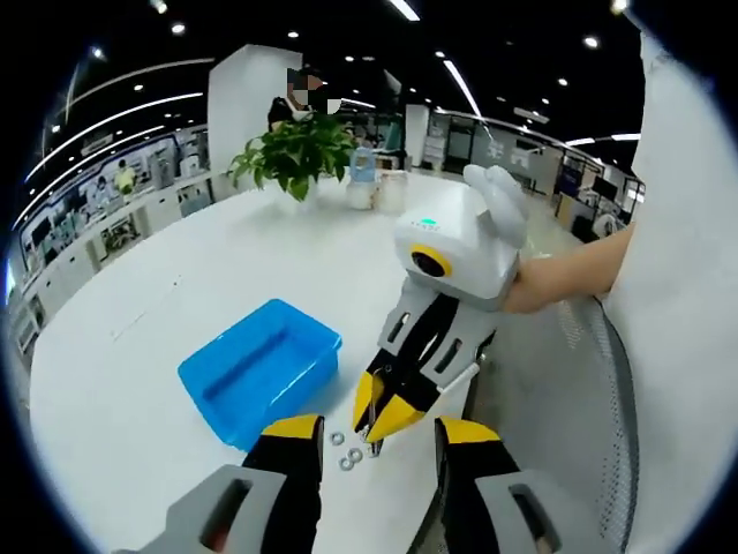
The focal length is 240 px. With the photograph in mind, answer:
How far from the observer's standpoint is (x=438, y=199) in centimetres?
13.2

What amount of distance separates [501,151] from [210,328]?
580.3cm

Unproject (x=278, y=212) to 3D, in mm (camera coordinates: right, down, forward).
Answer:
(-348, -286, 719)

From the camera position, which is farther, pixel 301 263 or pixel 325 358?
pixel 301 263

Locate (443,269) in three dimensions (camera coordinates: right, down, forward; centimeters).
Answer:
(3.4, -1.7, 13.3)

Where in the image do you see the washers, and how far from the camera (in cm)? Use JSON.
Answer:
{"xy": [354, 455], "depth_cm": 20.2}

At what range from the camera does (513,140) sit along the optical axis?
12.728 ft

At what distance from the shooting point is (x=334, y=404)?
24.7 cm

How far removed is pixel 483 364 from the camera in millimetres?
303

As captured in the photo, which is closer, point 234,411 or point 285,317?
point 234,411

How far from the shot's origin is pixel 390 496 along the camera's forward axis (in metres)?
0.170

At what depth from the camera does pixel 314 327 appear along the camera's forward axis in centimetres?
27.6

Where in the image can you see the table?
(126, 439)

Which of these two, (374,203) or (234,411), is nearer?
(234,411)

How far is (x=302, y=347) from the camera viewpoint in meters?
0.303

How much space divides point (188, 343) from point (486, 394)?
16.81 inches

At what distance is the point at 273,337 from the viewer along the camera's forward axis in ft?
1.001

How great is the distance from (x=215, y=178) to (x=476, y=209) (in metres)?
3.516

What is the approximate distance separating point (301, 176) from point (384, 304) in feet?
1.495
